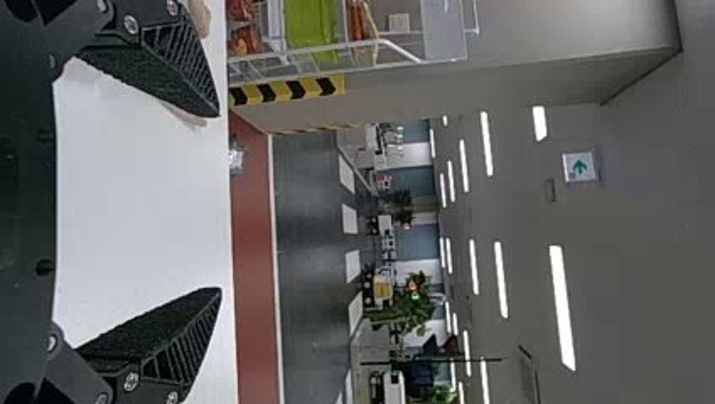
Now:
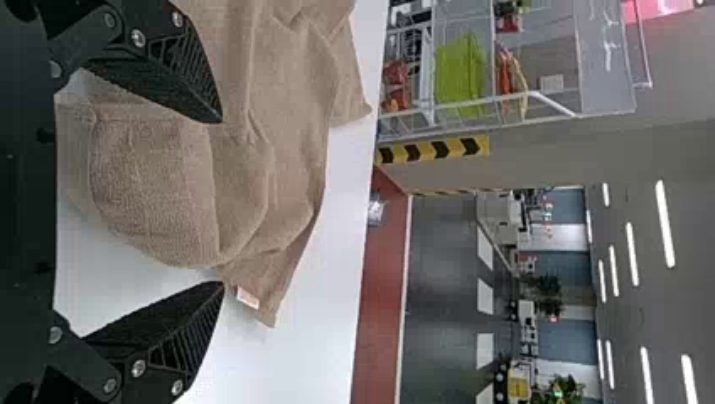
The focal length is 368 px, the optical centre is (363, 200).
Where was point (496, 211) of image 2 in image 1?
[355, 137]
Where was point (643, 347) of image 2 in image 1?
[471, 240]
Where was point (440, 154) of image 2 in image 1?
[296, 94]
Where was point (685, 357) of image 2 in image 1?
[497, 244]
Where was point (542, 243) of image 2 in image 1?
[395, 162]
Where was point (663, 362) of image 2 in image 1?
[483, 249]
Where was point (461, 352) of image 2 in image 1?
[332, 272]
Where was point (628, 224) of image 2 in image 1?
[461, 141]
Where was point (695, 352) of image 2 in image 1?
[503, 239]
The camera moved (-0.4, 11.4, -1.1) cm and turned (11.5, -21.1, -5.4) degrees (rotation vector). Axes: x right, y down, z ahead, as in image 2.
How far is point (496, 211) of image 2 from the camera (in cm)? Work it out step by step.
In image 1: (355, 137)
Lens distortion: small
With the camera's turn undone = (355, 137) rotated by (-11.5, 21.1, 5.4) degrees = (498, 217)
Parallax in y = 217 - 211 = 6 px, too small to triangulate
Depth by eye ≈ 701.2 cm
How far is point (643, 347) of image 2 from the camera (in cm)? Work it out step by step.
In image 1: (471, 240)
Lens distortion: small
With the camera's turn undone = (471, 240) rotated by (-11.5, 21.1, 5.4) degrees = (647, 356)
Parallax in y = 356 - 347 = 9 px, too small to triangulate
Depth by eye ≈ 674.8 cm
